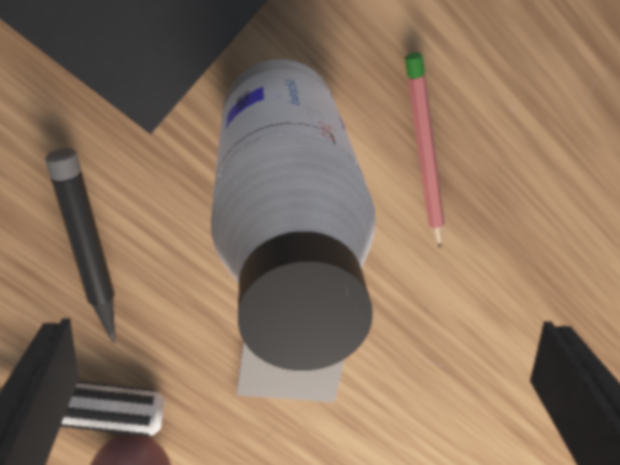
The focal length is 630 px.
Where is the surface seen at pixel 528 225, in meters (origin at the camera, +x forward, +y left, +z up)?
(0.293, -0.098, 0.004)

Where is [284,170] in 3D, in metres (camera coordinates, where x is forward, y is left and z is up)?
(0.160, 0.007, 0.016)

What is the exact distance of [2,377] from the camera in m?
0.312

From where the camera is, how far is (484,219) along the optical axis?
289 millimetres

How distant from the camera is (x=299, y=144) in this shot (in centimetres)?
16.8

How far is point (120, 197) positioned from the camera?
0.267m

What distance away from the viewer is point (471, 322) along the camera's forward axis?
0.318 meters

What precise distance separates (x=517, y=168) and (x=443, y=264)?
55 millimetres

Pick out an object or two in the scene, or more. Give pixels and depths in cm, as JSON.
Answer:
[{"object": "screwdriver", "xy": [84, 407], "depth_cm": 30.2}, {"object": "bottle", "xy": [291, 218], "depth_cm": 15.0}, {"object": "marker", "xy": [83, 233], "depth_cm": 26.1}, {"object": "pencil", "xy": [425, 142], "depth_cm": 26.0}]

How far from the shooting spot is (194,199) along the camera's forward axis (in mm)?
271

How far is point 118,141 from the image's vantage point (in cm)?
25.4

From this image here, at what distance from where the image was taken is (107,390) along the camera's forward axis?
310 millimetres
